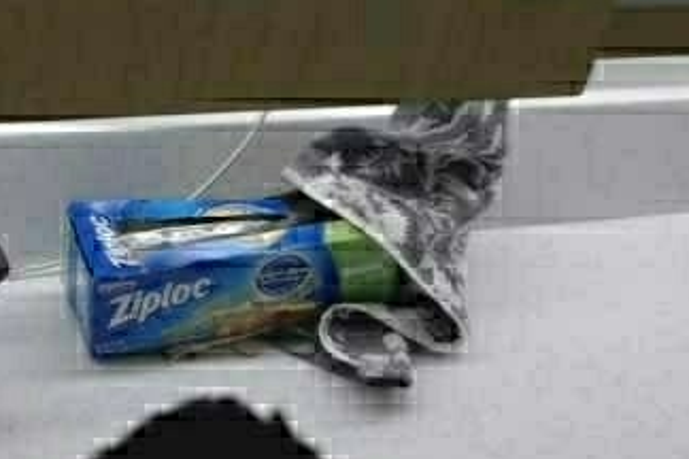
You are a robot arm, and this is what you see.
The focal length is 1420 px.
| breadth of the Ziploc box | 76 mm |
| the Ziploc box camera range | 746 mm |
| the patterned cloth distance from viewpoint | 802 mm |
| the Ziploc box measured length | 188 mm |
